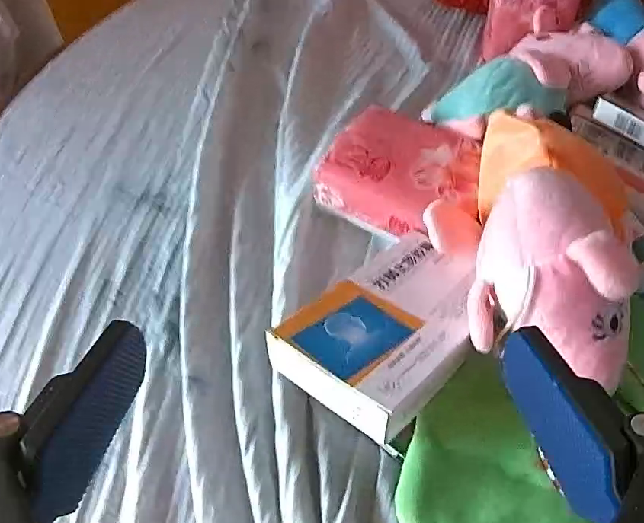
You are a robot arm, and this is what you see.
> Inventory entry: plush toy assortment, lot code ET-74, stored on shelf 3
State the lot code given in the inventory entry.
ET-74
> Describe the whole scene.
A gripper with two blue-padded fingers reaches over a surface covered with wrinkled, silvery-grey fabric. On the right is a pile of pink plush toys with colored clothing, a white box with a blue panel, and pink floral packs. The left side of the fabric is mostly empty.
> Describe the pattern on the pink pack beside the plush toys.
A floral pattern.
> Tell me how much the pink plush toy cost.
Can't tell from the photo.
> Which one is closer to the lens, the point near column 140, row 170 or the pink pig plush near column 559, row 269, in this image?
The pink pig plush
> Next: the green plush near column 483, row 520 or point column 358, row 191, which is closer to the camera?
The green plush near column 483, row 520
